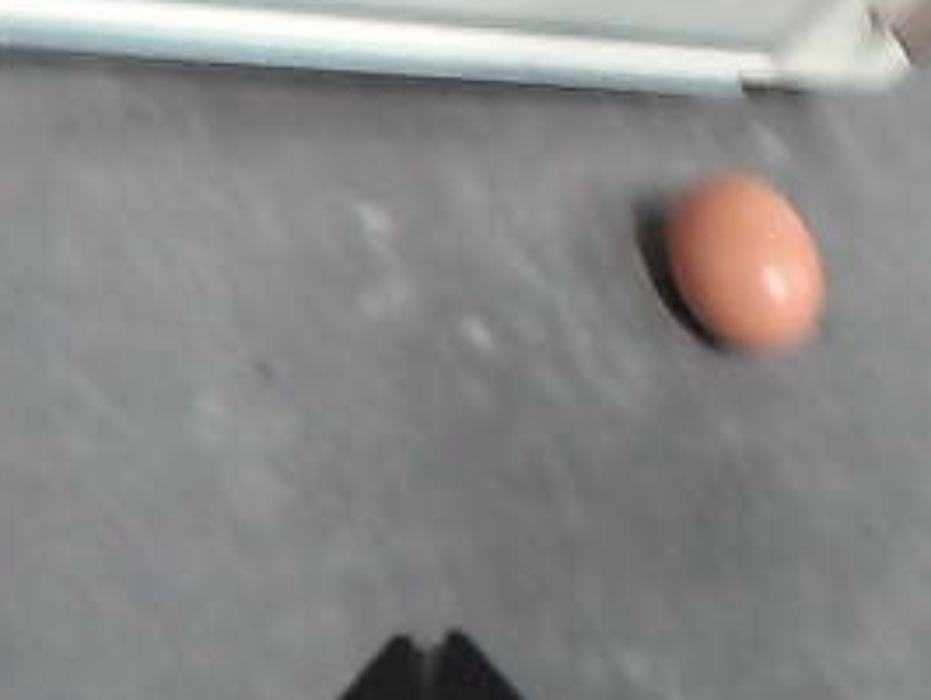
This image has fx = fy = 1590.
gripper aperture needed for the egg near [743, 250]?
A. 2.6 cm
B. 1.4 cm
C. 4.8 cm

C

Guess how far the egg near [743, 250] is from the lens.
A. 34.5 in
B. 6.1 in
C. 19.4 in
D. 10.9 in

C

